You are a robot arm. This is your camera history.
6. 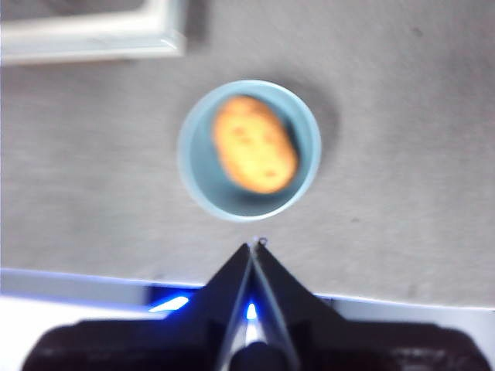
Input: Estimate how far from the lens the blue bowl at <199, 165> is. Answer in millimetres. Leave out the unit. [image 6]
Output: 324
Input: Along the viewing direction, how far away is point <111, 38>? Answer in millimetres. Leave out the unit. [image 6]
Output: 357
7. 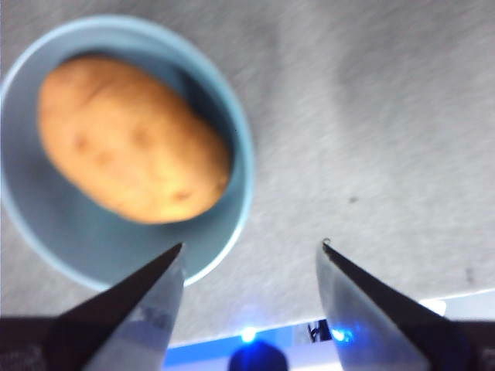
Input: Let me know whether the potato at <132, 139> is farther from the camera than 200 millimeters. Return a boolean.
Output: false
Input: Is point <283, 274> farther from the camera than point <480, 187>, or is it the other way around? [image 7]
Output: point <283, 274>
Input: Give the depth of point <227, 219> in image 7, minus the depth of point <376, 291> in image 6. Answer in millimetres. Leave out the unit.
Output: -153
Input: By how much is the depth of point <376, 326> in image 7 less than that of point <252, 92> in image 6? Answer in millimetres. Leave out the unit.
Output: 228
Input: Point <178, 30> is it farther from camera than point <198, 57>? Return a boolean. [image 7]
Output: true
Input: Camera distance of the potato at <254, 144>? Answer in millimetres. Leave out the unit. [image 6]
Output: 296
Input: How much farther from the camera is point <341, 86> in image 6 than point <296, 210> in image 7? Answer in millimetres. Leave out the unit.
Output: 137
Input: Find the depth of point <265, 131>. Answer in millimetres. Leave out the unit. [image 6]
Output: 298
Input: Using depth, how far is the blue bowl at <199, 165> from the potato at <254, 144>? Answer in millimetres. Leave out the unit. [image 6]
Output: 61
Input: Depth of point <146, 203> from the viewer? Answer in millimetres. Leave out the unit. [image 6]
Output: 378
